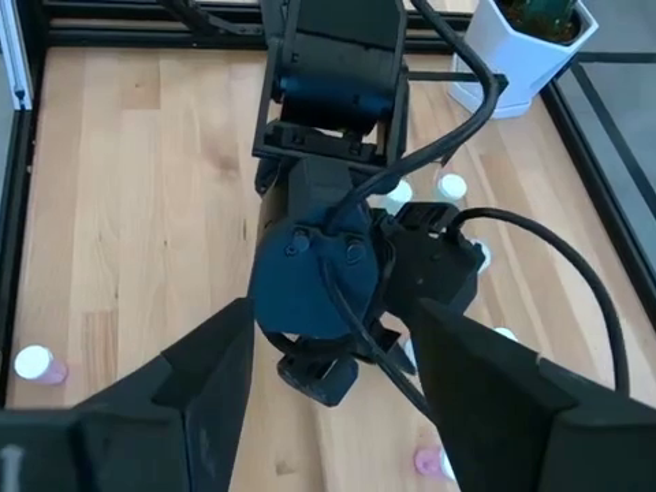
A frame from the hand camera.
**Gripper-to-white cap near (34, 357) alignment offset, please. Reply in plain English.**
22.0 cm left and 15.9 cm down to line up with the white cap near (34, 357).

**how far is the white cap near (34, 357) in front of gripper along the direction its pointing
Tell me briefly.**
Close to 21.0 cm.

